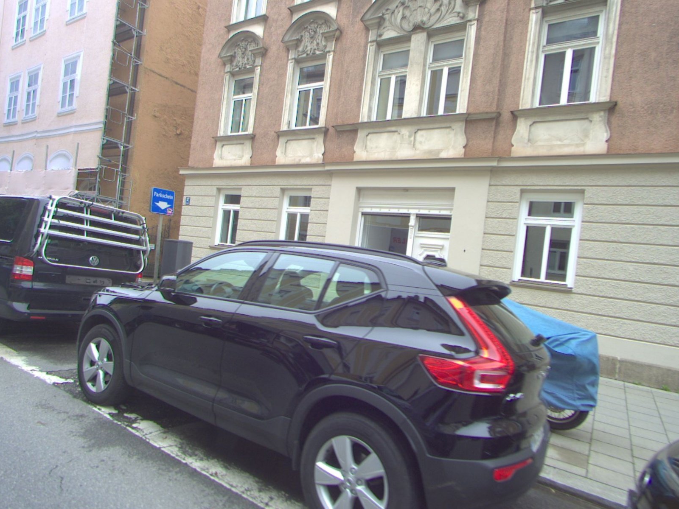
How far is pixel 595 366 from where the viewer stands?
13.9ft

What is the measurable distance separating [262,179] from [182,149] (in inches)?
282

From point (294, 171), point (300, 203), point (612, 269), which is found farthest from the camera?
point (300, 203)

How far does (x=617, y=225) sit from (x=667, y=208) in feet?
2.46

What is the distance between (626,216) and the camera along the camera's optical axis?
7.44 meters

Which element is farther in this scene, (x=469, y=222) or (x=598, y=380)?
(x=469, y=222)

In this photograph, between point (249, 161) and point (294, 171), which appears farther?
point (249, 161)

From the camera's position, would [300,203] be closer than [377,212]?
No

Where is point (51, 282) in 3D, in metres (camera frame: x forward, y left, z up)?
(5.51, 3.83, -0.36)

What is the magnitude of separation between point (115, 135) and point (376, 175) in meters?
12.0

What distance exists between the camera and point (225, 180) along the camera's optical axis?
13.0 meters

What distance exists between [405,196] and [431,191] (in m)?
0.67

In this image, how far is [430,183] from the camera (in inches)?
369

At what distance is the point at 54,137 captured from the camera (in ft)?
53.8

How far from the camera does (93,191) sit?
14.7 meters

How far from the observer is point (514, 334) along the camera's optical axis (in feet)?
7.71

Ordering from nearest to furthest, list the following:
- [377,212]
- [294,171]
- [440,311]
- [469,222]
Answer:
[440,311], [469,222], [377,212], [294,171]

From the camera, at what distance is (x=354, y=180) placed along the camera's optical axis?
34.2 feet

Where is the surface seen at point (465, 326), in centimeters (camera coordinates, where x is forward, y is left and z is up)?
(212, -64, -35)

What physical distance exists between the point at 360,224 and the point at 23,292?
7.12 meters

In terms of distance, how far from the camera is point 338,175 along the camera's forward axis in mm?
10702

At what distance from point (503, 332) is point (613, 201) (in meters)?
6.88

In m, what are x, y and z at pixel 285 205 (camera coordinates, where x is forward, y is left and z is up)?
(11.88, 1.53, 1.33)
